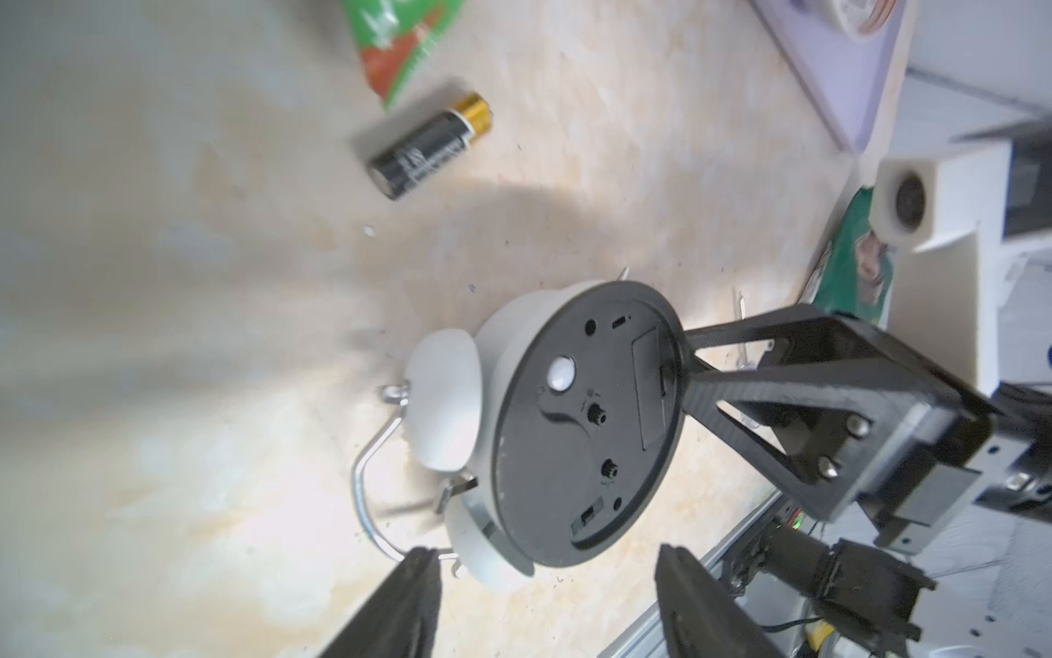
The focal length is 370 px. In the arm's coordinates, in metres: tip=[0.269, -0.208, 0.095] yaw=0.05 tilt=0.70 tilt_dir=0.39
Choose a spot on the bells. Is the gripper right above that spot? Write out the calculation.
Bells: at (444, 399)
Where the gripper would land: (476, 493)
Offset right in the image ≈ -0.006 m
Offset up in the image ≈ 0.029 m
Image right, in the arm's axes = (cos(yaw), sin(yaw)) = (cos(0.05), sin(0.05)) = (0.999, 0.050)
Image up, in the arm's axes = (-sin(yaw), cos(yaw)) = (-0.050, 0.999)
Move = offset right · image right + offset up · image up = -0.006 · (0.999, 0.050) + 0.029 · (-0.050, 0.999) = (-0.007, 0.029) m
Target = tip + move = (0.269, -0.208) + (-0.007, 0.029) = (0.262, -0.179) m
Length of the move = √((-0.007)² + 0.029²) = 0.030 m
Lined up (within 0.02 m)? 0.030 ≥ 0.02, so no
